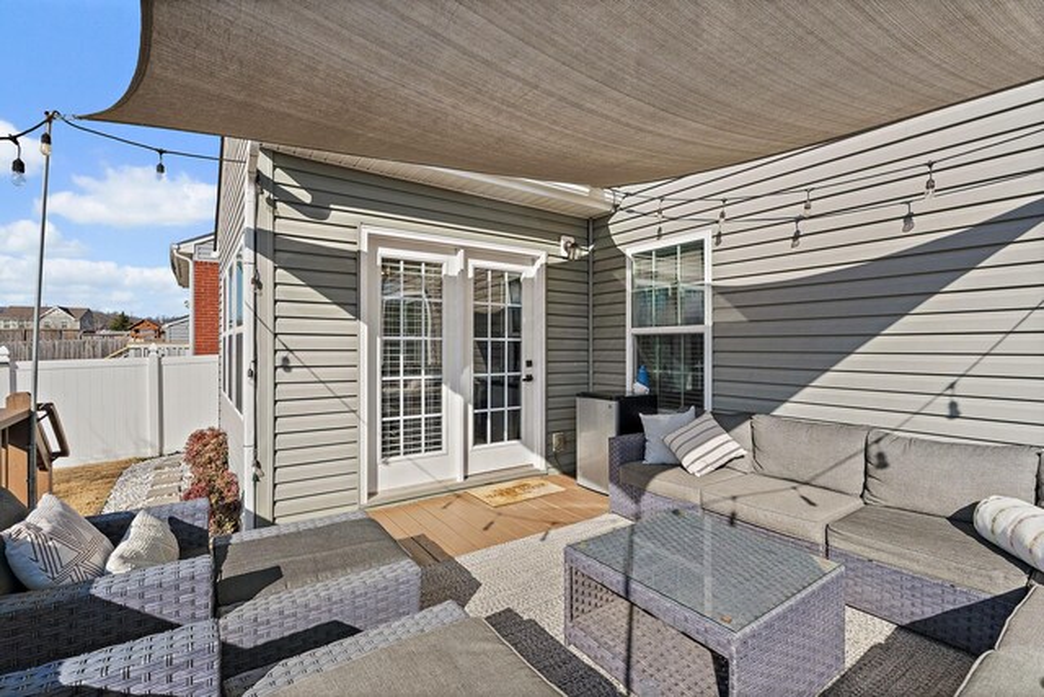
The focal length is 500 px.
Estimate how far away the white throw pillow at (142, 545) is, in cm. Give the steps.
Endpoints: (107, 558), (179, 558)
Physical size: about 28.8 cm
Size in pixels = 179 - 107 = 72 px
Distance from the camera = focal length * physical size / size in pixels = 500 * 28.8 / 72 = 200.0 cm
